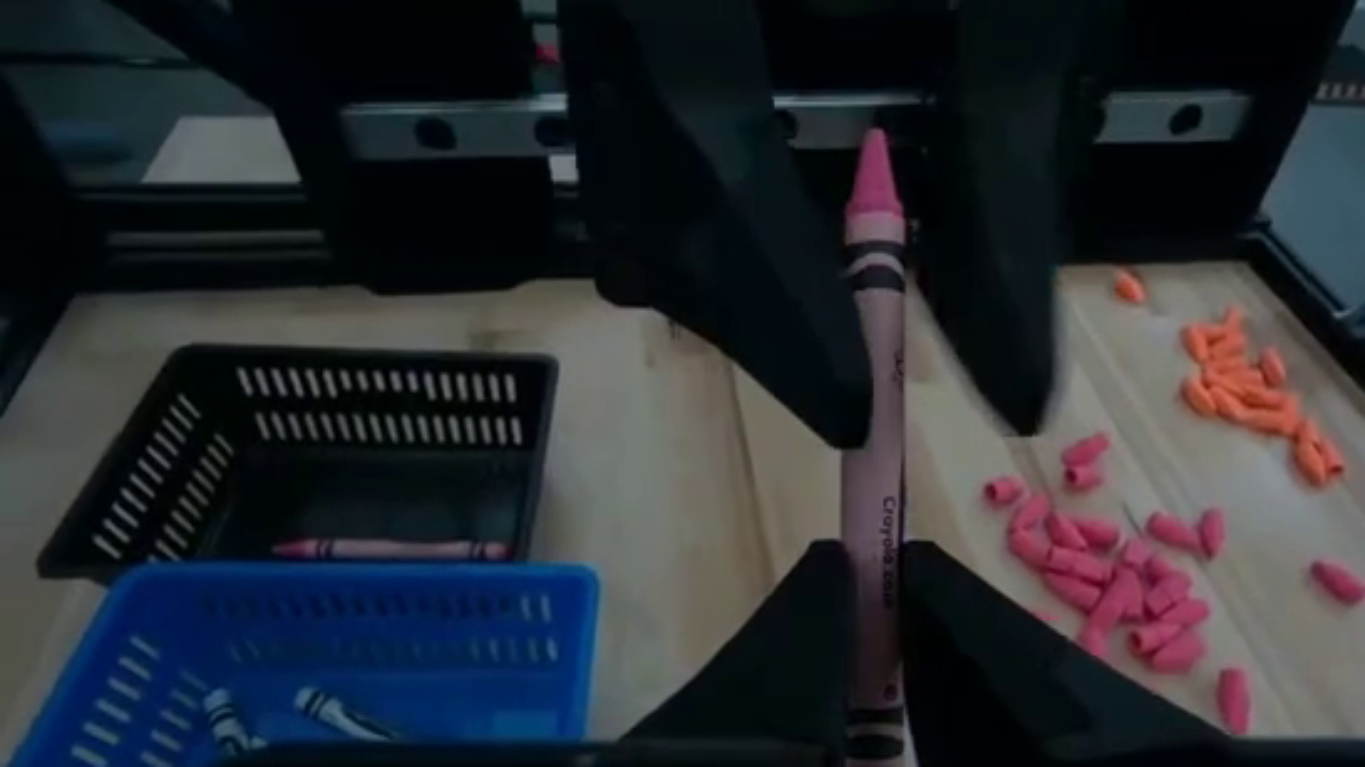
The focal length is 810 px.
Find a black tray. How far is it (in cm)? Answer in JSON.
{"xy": [150, 453], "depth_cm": 30.7}
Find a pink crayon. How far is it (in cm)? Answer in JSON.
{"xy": [874, 453], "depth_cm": 10.2}
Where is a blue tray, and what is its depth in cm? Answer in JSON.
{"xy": [301, 604], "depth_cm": 27.6}
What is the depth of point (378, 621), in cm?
28.5
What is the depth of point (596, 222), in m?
0.14
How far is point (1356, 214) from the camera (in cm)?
241.4
